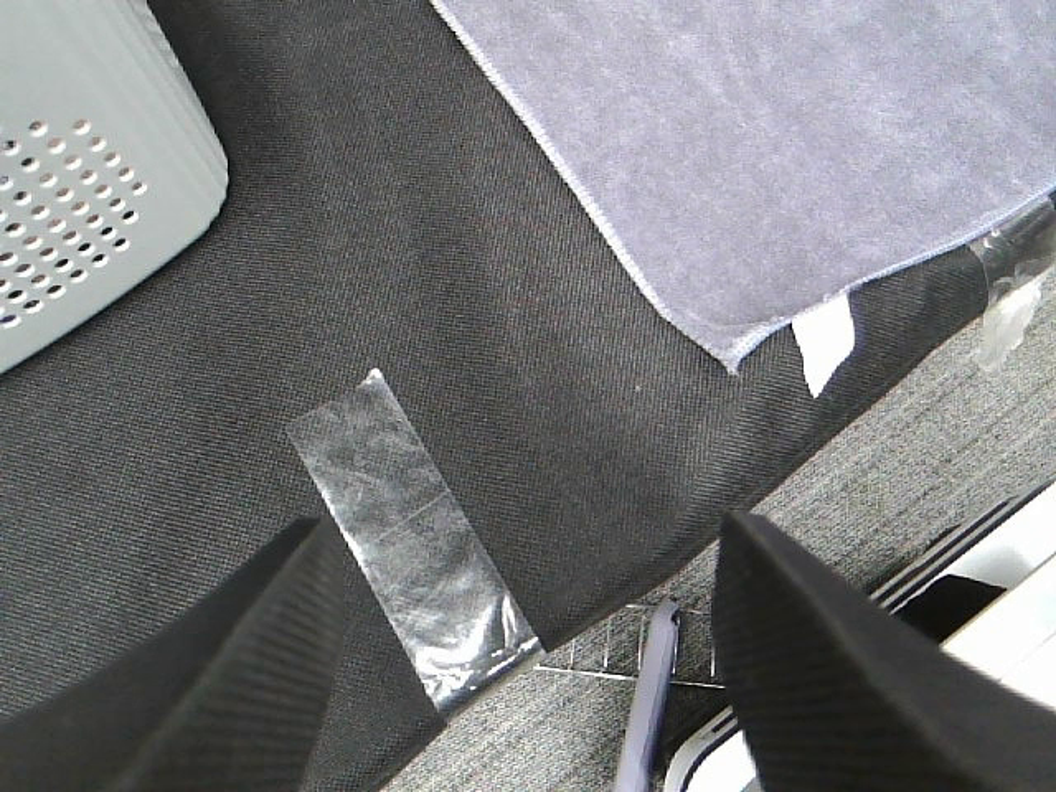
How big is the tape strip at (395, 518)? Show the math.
True span ≈ 13.0 cm
Endpoints: (328, 403), (492, 683)
Apparent span = sqrt((492 - 328)^2 + (683 - 403)^2) = 324 px
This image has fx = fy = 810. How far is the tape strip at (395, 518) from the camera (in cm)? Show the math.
Distance = focal length * true span / apparent span = 810 * 13.0 / 324 = 32.5 cm
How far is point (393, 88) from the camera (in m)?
0.396
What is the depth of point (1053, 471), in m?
0.983
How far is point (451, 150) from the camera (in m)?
0.382
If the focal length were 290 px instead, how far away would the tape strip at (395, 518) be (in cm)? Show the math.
Distance = focal length * true span / apparent span = 290 * 13.0 / 324 = 11.6 cm
